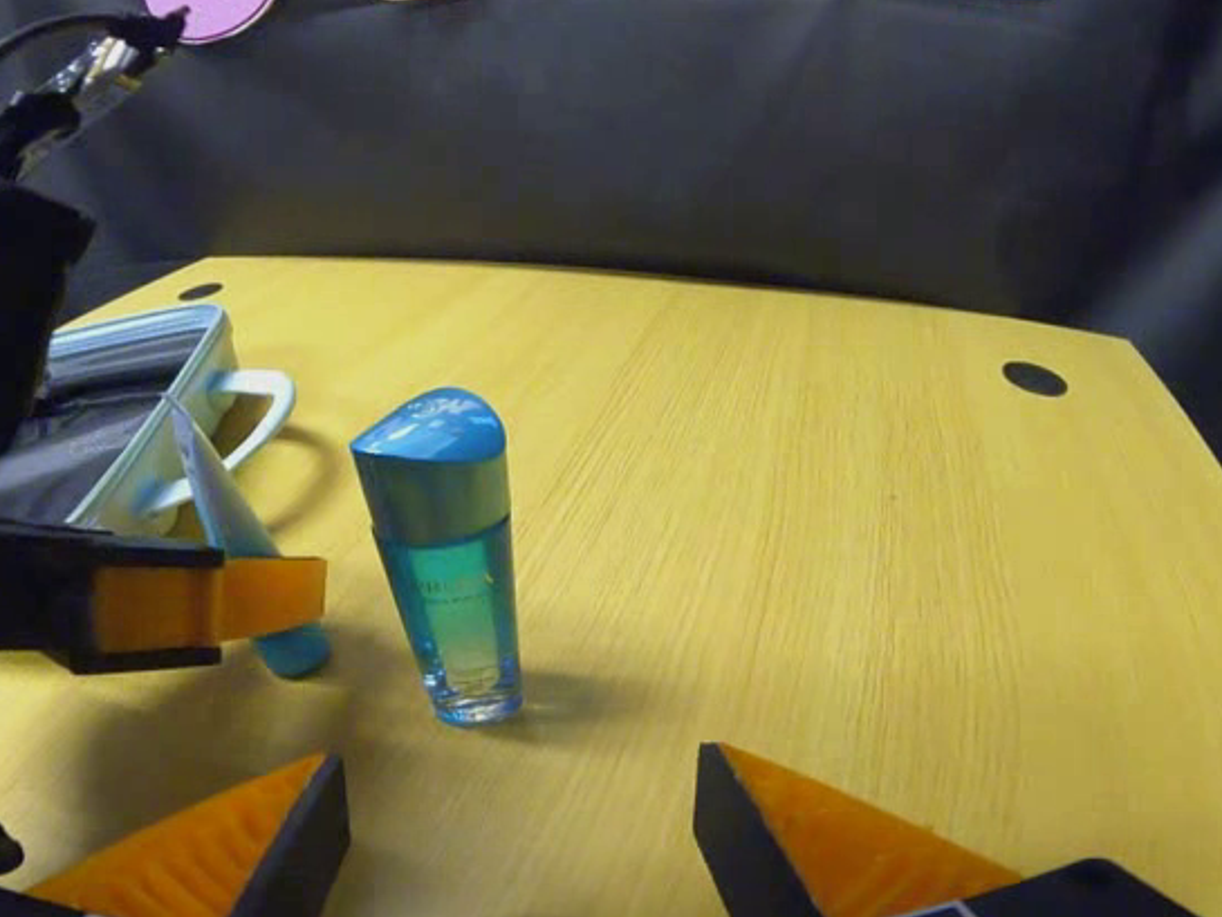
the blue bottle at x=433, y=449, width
About 4.0 centimeters across.
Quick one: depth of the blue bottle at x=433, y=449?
Somewhere near 19.2 centimeters.
